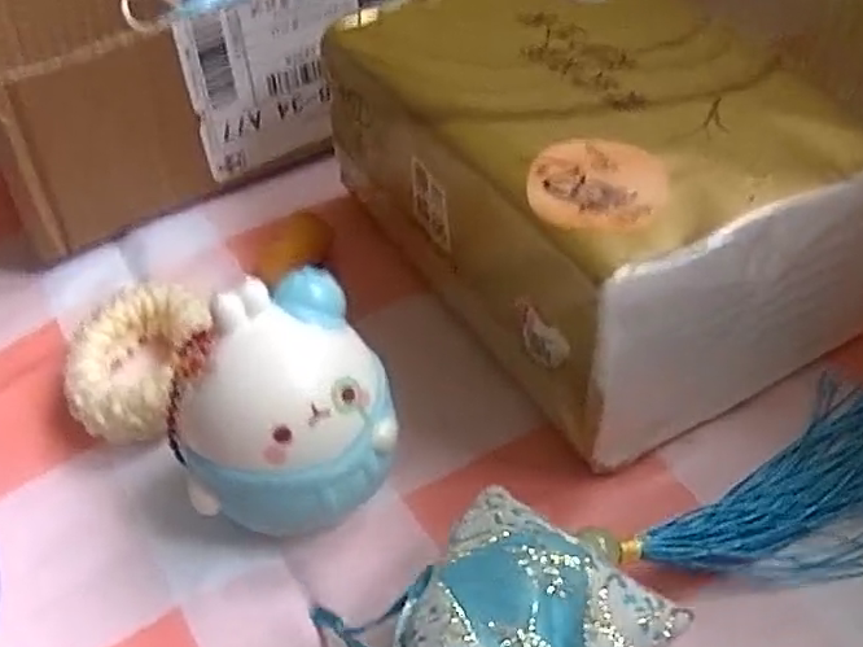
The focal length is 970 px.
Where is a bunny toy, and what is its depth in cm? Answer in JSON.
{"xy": [290, 409], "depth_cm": 18.2}
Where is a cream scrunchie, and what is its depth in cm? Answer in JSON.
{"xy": [128, 363], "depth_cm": 22.9}
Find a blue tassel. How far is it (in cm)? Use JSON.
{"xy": [809, 499], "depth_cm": 21.2}
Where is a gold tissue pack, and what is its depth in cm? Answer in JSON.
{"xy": [614, 175], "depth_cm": 19.2}
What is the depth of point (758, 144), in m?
0.200
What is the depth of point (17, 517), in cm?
21.8
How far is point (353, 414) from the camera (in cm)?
19.0
